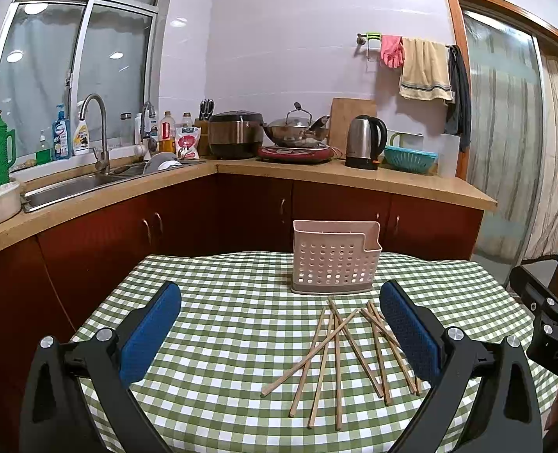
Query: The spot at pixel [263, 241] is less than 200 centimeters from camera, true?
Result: yes
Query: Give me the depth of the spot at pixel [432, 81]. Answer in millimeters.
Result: 874 millimeters
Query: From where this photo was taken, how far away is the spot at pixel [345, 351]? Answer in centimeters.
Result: 34.8 centimeters
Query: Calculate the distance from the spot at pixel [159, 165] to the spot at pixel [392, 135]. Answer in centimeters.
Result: 107.0 centimeters
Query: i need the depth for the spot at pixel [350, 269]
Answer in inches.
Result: 18.7 inches
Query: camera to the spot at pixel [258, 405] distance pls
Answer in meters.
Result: 0.257 meters
